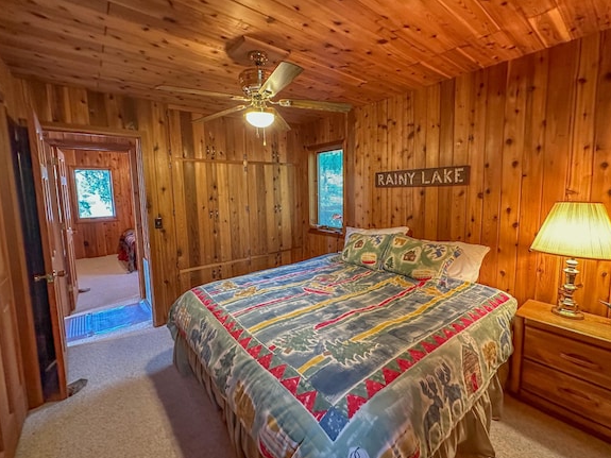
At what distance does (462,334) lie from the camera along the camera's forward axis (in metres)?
1.60

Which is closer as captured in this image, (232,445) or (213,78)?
(232,445)

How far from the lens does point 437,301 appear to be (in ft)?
6.48

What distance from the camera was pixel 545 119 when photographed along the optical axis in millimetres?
2115

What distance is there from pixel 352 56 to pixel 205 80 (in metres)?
1.23

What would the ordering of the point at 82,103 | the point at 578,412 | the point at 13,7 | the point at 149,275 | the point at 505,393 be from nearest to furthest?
the point at 13,7 < the point at 578,412 < the point at 505,393 < the point at 82,103 < the point at 149,275

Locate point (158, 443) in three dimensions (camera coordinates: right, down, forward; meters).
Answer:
(-0.86, 1.26, 1.81)

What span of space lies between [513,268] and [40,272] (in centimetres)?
363

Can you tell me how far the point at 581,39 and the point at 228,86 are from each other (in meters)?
2.62

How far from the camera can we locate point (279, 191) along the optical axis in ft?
13.7

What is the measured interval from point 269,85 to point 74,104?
6.76 ft

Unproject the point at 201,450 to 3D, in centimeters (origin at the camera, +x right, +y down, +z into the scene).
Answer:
(-59, 126, 176)

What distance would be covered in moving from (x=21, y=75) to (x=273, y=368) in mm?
2966

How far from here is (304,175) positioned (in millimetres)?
4262

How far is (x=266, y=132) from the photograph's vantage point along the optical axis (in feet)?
12.9

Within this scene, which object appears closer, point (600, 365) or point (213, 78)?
point (600, 365)

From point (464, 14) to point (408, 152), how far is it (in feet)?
4.80

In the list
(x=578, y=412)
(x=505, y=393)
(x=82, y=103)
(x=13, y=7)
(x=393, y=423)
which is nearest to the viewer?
(x=393, y=423)

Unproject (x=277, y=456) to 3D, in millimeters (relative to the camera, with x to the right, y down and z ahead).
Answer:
(-101, 842, 1139)

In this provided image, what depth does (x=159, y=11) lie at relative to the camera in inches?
60.5

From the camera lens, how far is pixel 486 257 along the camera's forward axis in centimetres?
252

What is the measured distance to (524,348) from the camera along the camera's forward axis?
6.45 feet

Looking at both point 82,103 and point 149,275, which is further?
point 149,275
